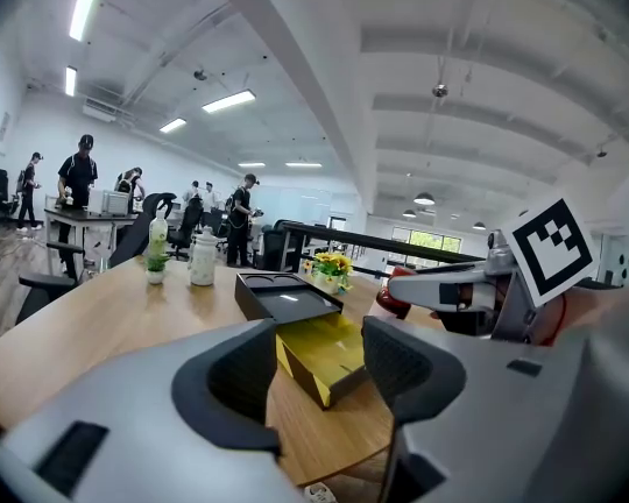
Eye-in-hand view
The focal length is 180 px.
Question: What's the camera depth reading for the point at 358,182? Use a full sentence.
Answer: Seen from the camera, the point at 358,182 lies at a depth of 3.43 meters.

Question: Camera distance of the point at 372,264? Use a full sentence.
Answer: The distance between the camera and the point at 372,264 comes out to 7.03 meters.

Question: Seen from the camera, which is farther off, the point at 473,195 or the point at 171,330? Use a full sentence.
Answer: Measured from the camera, the farther of the point at 473,195 and the point at 171,330 is the point at 473,195.

Question: Is it the point at 457,106 or the point at 213,90 that's farther from the camera? Use a full sentence.
Answer: Given the point at 457,106 and the point at 213,90, the farther one from the lens is the point at 213,90.

Question: Range to the point at 191,220? Use a full sentence.
Answer: The image puts the point at 191,220 at a depth of 2.36 meters.

Question: I'd like to know the distance between the point at 213,90 and the point at 457,106. Use a full sentence.
Answer: The vector from the point at 213,90 to the point at 457,106 has a length of 4.86 meters.

